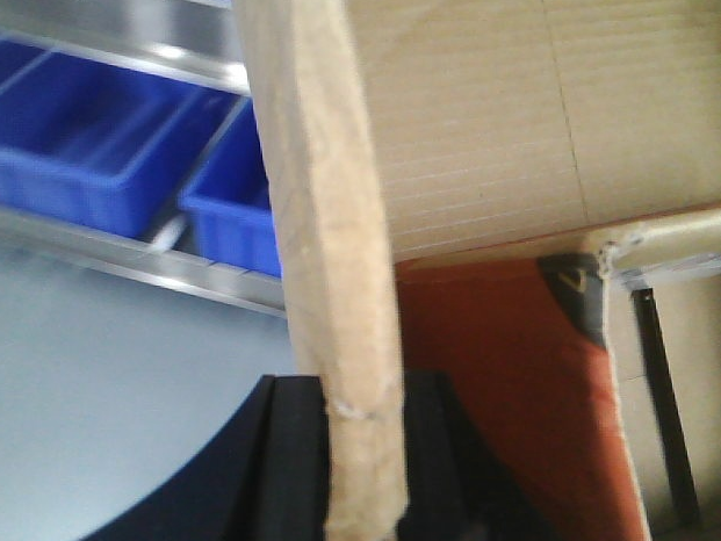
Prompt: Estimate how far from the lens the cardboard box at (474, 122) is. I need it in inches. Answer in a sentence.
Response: Along the camera's viewing axis, the cardboard box at (474, 122) is 10.9 inches out.

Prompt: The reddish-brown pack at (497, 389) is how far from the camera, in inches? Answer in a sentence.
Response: From the look of it, the reddish-brown pack at (497, 389) is 6.5 inches from the camera.

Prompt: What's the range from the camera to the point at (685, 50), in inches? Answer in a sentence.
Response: From the viewpoint of this photo, the point at (685, 50) is 11.9 inches away.

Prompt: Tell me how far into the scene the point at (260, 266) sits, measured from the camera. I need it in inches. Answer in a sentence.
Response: From the look of it, the point at (260, 266) is 38.8 inches from the camera.

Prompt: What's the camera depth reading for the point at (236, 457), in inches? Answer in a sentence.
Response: In camera coordinates, the point at (236, 457) has a depth of 3.3 inches.

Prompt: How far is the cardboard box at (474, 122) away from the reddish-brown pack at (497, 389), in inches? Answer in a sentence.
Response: The distance separating the cardboard box at (474, 122) and the reddish-brown pack at (497, 389) is roughly 6.1 inches.

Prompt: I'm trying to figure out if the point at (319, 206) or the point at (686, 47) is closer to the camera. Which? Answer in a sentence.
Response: The point at (319, 206) and the point at (686, 47) differ in depth, and the closer of them is the point at (319, 206).

